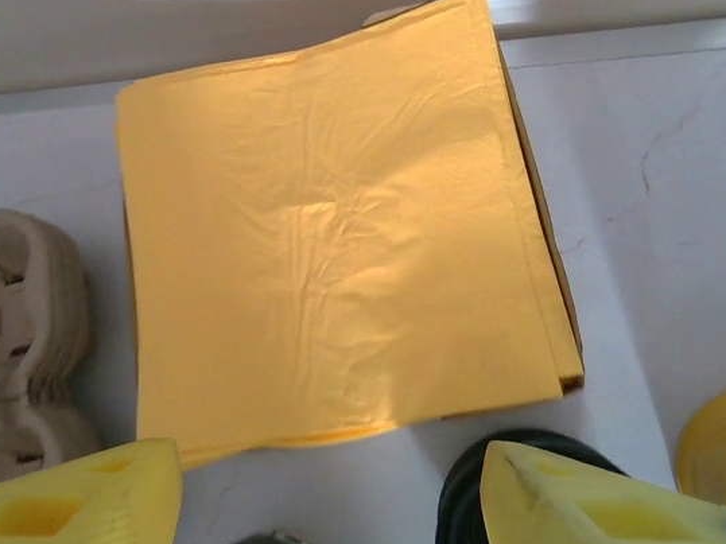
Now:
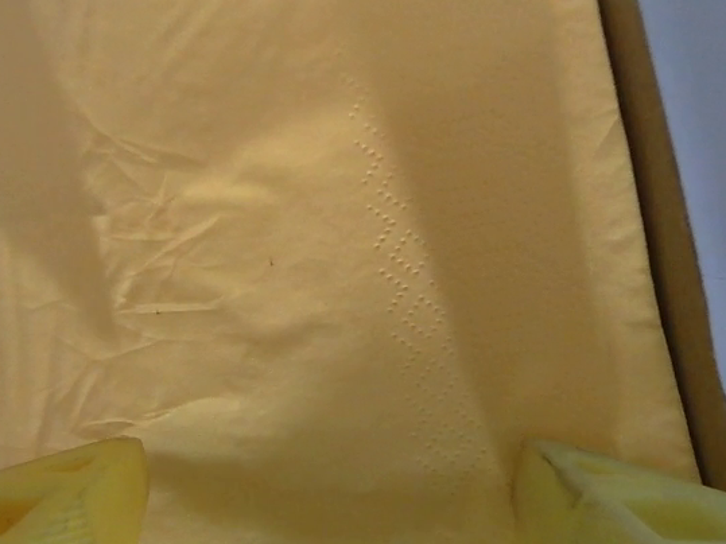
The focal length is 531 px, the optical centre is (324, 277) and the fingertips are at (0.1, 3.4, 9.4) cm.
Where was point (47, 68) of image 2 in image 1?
[314, 151]
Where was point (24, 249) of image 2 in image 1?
[302, 215]
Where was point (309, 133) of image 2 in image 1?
[414, 171]
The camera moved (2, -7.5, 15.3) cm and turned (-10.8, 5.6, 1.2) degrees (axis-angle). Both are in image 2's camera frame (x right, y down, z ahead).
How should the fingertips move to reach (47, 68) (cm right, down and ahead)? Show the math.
In image 1: (314, 151)
Lens distortion: small
With the camera's turn undone = (314, 151) rotated by (10.8, -5.6, -1.2) degrees = (255, 38)
Disparity in x = 255 − 47 = 208 px
Pixels from centre = 255 − 324 = -69 px
Depth = (focal length × move right − pixels from centre × move ahead) ÷ disparity = (531 × 2 − (-69) × 15.3) ÷ 208 = (1062 − (-1055.7)) ÷ 208 = 2117.7 ÷ 208 = 10.2 cm
Right of the camera = (x − centre x) × depth ÷ focal length = (47 − 324) × 10.2 ÷ 531 = -5.3 cm
Down from the camera = (y − centre y) × depth ÷ focal length = (68 − 277) × 10.2 ÷ 531 = -4.0 cm
Offset = (right, down, depth) − fingertips = (-5.3, -4.0, 10.2) − (0.1, 3.4, 9.4) = (-5.4, -7.4, 0.8) cm
Between the fingers? no
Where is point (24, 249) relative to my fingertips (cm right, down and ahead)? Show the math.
In image 1: (302, 215)
Lens distortion: small
With the camera's turn undone = (302, 215) rotated by (10.8, -5.6, -1.2) degrees = (245, 110)
Disparity in x = 245 − 24 = 221 px
Pixels from centre = 245 − 324 = -79 px
Depth = (focal length × move right − pixels from centre × move ahead) ÷ disparity = (531 × 2 − (-79) × 15.3) ÷ 221 = (1062 − (-1208.7)) ÷ 221 = 2270.7 ÷ 221 = 10.3 cm
Right of the camera = (x − centre x) × depth ÷ focal length = (24 − 324) × 10.3 ÷ 531 = -5.8 cm
Down from the camera = (y − centre y) × depth ÷ focal length = (249 − 277) × 10.3 ÷ 531 = -0.5 cm
Offset = (right, down, depth) − fingertips = (-5.8, -0.5, 10.3) − (0.1, 3.4, 9.4) = (-5.9, -3.9, 0.9) cm
Between the fingers? no
